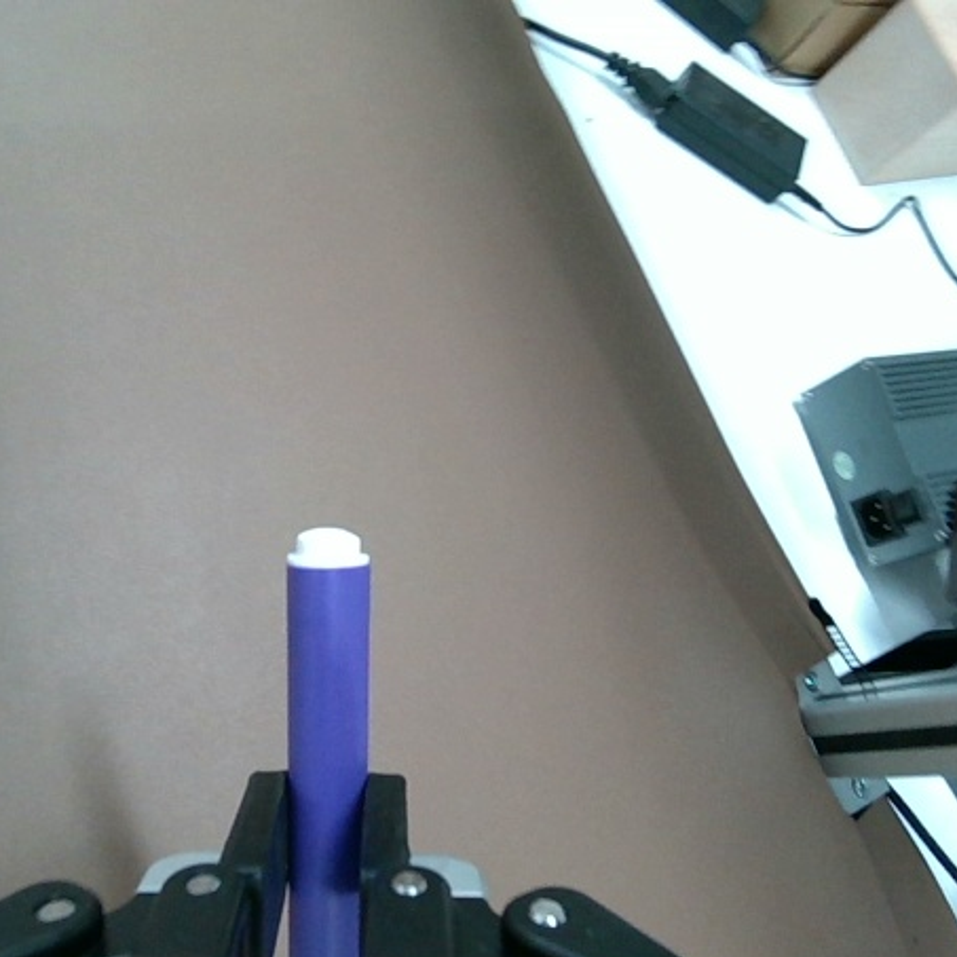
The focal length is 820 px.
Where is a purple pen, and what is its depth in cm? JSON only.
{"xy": [330, 569], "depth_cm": 14.8}
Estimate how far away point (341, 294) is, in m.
0.424
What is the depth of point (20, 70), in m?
0.403
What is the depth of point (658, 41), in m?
0.598
